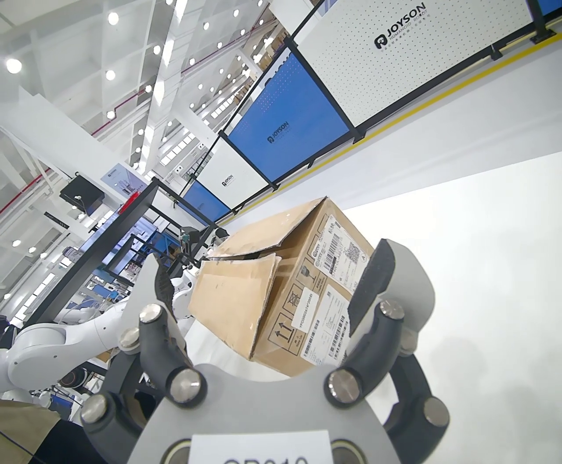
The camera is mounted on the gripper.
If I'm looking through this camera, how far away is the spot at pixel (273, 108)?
2.43m
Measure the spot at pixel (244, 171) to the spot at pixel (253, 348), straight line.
3.27m
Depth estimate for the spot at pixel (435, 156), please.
1.28m
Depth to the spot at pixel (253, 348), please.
0.23m
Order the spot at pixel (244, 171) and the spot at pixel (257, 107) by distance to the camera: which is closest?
The spot at pixel (257, 107)
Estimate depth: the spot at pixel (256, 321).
0.24m
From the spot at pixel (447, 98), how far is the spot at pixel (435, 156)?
0.70m
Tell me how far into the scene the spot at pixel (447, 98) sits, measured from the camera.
1.55m
